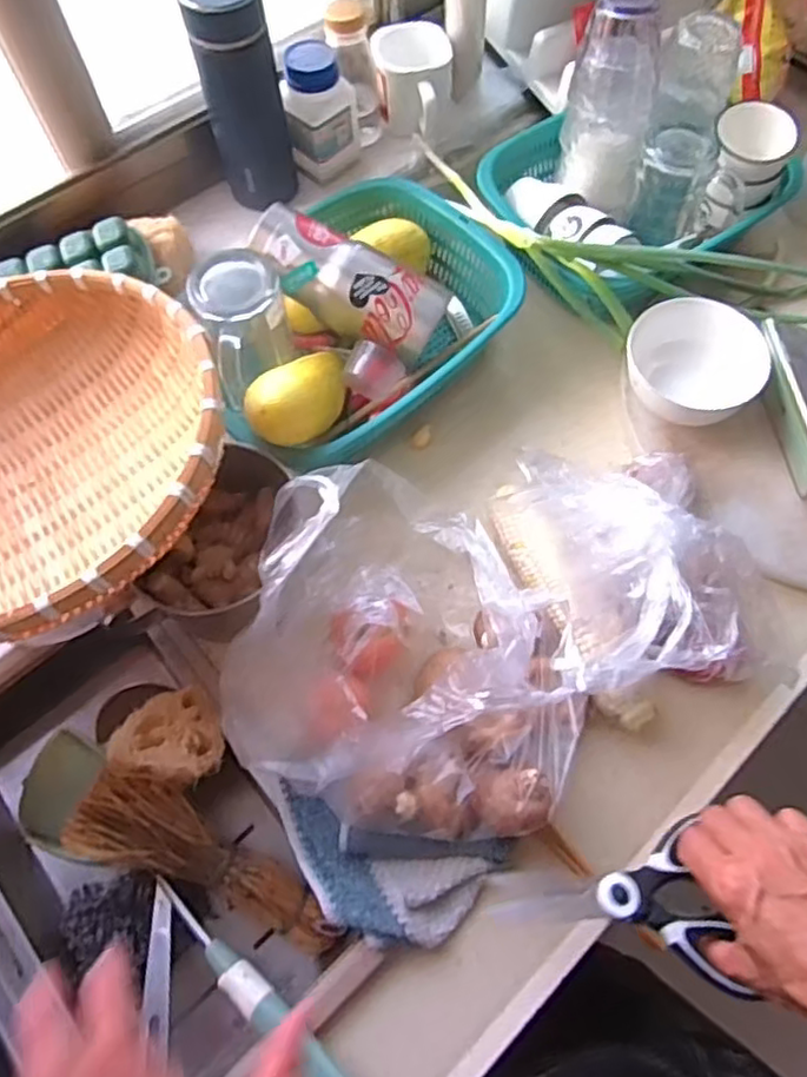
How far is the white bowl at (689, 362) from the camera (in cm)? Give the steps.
Edge pixels: (625, 362), (771, 362)
Actual span: about 13.1 cm
Apparent span = 771 - 625 = 146 px
Focal length: about 740 px
Distance from the camera = focal length * actual span / apparent span = 740 * 13.1 / 146 = 66.4 cm
